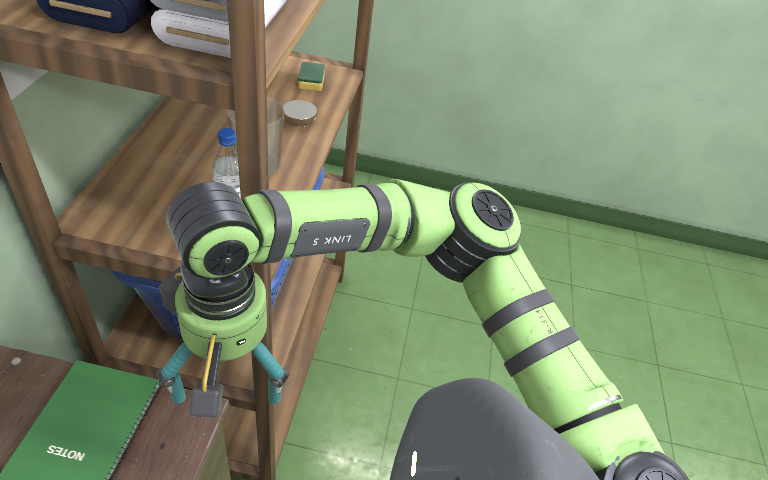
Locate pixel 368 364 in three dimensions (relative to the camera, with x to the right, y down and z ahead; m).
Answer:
(-0.056, 0.449, 2.102)

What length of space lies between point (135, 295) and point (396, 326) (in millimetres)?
1002

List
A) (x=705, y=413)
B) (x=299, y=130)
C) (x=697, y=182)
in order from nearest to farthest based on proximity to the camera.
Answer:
(x=299, y=130)
(x=705, y=413)
(x=697, y=182)

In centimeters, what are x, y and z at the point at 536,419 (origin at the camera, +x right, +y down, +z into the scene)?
(6.8, 8.0, 26.1)

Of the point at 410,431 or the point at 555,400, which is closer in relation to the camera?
the point at 410,431

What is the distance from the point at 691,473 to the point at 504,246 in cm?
181.3

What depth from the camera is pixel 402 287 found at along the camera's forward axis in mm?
2377

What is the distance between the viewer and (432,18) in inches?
90.21

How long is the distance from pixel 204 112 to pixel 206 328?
1.048 metres

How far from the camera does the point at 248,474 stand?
167.9cm

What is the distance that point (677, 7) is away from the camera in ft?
6.876

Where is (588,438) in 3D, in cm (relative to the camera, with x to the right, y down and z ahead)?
(18.0, 17.5, 51.3)

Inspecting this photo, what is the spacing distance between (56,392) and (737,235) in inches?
111.02

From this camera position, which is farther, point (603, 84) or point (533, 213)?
point (533, 213)

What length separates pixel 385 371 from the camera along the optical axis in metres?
2.090

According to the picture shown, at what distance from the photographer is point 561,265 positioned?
8.463 ft

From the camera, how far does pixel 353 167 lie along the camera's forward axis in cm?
193.6

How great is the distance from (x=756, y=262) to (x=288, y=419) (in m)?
2.305

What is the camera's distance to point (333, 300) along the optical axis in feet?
7.504

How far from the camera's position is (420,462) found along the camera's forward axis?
27.2 cm

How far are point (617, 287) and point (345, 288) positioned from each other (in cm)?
118.1

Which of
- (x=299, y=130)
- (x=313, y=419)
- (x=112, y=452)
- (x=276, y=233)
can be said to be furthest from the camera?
(x=313, y=419)

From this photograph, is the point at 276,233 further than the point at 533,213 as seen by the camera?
No
